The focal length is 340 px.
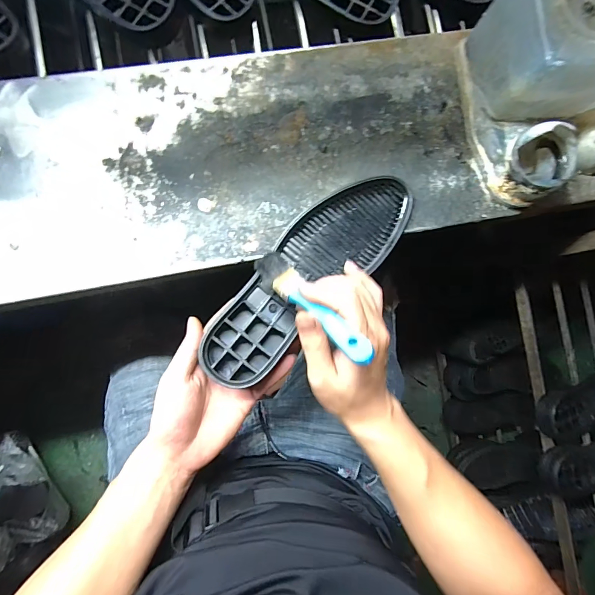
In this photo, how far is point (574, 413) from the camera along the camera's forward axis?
2.039 ft

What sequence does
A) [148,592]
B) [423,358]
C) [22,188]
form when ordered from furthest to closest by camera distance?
[423,358], [22,188], [148,592]

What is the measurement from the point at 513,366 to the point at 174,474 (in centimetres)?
85.4

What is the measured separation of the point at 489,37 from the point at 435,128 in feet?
0.315

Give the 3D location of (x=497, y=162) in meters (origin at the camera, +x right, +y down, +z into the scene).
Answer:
(0.221, -0.149, 0.379)

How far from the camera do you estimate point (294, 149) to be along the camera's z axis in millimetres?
387

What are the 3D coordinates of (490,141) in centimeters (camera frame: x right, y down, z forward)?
(21.1, -17.0, 37.5)

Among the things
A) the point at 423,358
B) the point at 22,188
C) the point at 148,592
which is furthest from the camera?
the point at 423,358

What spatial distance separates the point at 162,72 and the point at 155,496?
441 mm

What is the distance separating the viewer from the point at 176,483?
1.090 ft

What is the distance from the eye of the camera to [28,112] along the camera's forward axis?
1.190 feet

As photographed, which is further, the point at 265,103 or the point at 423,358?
the point at 423,358

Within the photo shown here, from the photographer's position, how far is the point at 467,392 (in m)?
0.885

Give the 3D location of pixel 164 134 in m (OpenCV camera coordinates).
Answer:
(-0.145, -0.178, 0.374)

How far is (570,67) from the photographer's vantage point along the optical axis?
0.298m

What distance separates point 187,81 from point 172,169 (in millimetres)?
103

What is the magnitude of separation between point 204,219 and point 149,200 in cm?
6.1

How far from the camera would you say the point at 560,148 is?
37.6 cm

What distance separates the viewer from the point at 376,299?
0.336m

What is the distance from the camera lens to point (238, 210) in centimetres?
37.6

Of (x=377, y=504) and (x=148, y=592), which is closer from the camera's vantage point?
(x=148, y=592)

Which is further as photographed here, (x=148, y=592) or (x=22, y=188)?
(x=22, y=188)

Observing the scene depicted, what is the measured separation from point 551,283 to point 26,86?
0.866 meters
